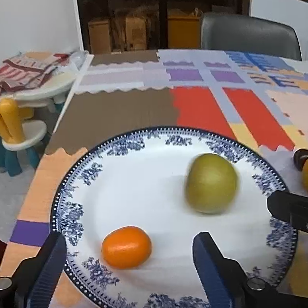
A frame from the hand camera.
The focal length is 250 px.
**Question:** What's the actual width across the small orange tangerine seen at (127, 247)?
**Answer:** 1.4 in

**Question:** Estimate the camera's range to the blue-rimmed white plate seen at (160, 158).
**Answer:** 10.0 in

**Question:** Is the green pear seen at (211, 189) nearer to the camera than the small orange tangerine seen at (127, 247), or the other way round?
**Answer:** The small orange tangerine

**Question:** What distance is there between the blue-rimmed white plate seen at (160, 158) and the small orange tangerine seen at (127, 247)?
**Answer:** 4.8 in

